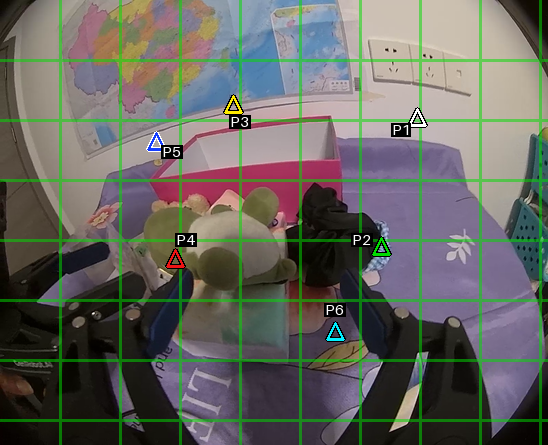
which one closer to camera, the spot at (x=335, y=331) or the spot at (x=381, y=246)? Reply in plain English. It looks like the spot at (x=335, y=331) is nearer.
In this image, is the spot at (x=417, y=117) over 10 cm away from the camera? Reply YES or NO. YES
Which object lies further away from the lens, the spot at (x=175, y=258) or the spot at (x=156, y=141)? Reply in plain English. The spot at (x=156, y=141) lies farther out.
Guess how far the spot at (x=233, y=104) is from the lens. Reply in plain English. Its depth is about 39.7 cm.
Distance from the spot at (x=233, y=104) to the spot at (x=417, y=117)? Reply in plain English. About 38.6 cm.
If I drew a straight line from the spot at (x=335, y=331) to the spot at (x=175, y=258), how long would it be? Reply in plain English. About 14.8 cm.
